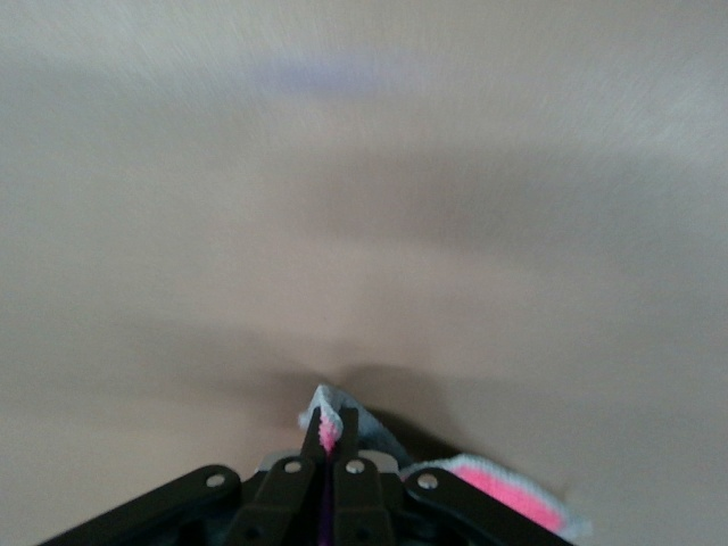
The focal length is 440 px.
1. Using depth, how far is the surface at (700, 455) from the surface at (292, 240)? A rough figure will do. Tell me briefly.
Straight-line distance, the surface at (700, 455) to the surface at (292, 240): 0.20m.
2. Please determine how far apart the surface at (570, 325) and the surface at (231, 510) are. A rough figure will do. Use a full sentence.
A straight line from the surface at (570, 325) to the surface at (231, 510) would be 0.14m long.
3. From the surface at (261, 493), how far is the surface at (322, 187)? A rough figure will do. Use a full sentence.
The surface at (261, 493) and the surface at (322, 187) sit about 0.10m from each other.
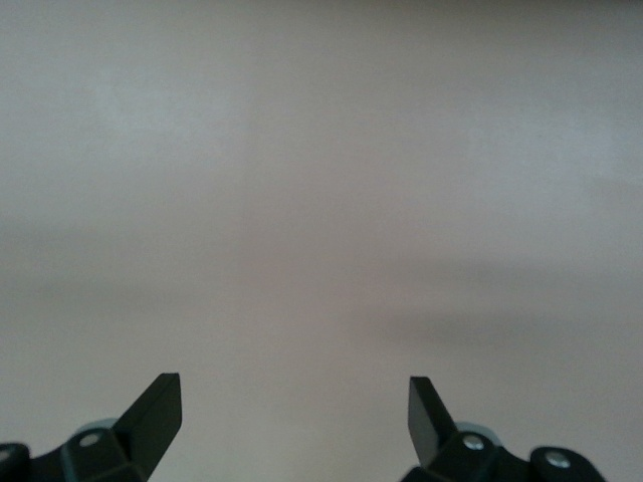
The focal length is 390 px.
4. Using depth, how far is the surface at (539, 204) from the surface at (175, 306)? A rough figure will do. Tell me briefly.
Straight-line distance, the surface at (539, 204) to the surface at (175, 306): 0.53m.
5. Please determine how far apart the surface at (571, 274) and the surface at (626, 28) are. A rough figure will do. Use a full sentence.
A straight line from the surface at (571, 274) to the surface at (626, 28) would be 0.32m long.
6. From the surface at (353, 338), how far is the surface at (320, 398)? A rough figure will do. Use a full sentence.
The surface at (353, 338) and the surface at (320, 398) sit about 0.11m from each other.
